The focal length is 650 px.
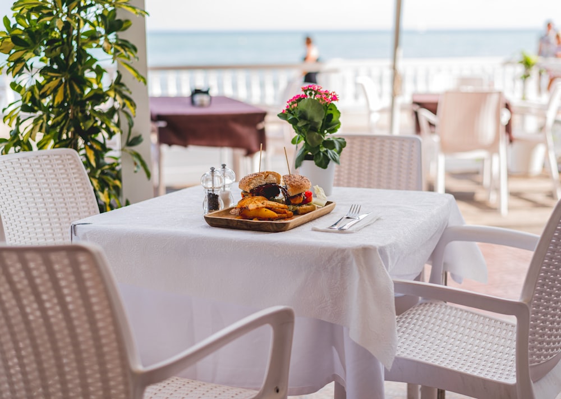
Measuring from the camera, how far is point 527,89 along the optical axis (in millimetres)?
6273

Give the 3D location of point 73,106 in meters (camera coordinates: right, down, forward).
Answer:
(-0.83, -0.37, 2.59)

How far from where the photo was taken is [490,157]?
16.6ft

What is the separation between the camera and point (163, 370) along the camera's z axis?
42.3 inches

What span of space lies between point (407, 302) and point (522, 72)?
17.9 feet

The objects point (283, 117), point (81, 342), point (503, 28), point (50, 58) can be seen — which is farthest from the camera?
point (503, 28)

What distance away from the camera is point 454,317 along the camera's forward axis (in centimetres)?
179

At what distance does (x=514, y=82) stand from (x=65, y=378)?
667 cm

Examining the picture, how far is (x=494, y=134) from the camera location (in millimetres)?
4625

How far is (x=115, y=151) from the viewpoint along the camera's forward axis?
282 cm

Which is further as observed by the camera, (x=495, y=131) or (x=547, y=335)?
(x=495, y=131)

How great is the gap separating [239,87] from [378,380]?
590 centimetres

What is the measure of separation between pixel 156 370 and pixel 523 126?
6287mm

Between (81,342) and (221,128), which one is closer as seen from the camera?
(81,342)

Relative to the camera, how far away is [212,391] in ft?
4.57

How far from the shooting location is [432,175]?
619 cm

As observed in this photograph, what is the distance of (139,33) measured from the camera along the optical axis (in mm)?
2799

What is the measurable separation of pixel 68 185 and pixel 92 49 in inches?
46.5

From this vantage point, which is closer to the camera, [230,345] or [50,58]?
[230,345]

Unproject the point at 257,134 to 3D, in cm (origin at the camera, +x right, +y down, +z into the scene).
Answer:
(-16, -44, 437)

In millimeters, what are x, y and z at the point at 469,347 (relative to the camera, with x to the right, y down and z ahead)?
(466, 366, 1604)

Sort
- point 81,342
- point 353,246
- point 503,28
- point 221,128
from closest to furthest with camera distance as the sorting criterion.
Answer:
point 81,342 < point 353,246 < point 221,128 < point 503,28

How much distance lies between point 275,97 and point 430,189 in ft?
7.54
